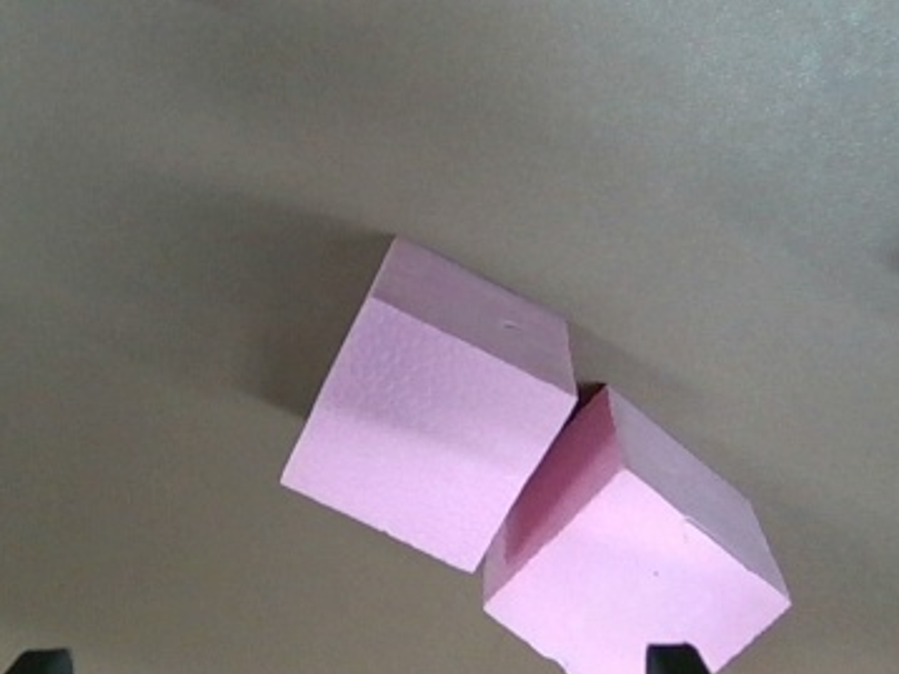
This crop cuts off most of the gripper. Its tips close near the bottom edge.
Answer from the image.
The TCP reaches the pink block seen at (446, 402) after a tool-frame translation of 1.7 cm to the right, 2.5 cm up and 8.8 cm forward.
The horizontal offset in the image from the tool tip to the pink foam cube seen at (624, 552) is 6.5 cm to the right.
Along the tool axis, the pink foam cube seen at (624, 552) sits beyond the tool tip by 9.4 cm.
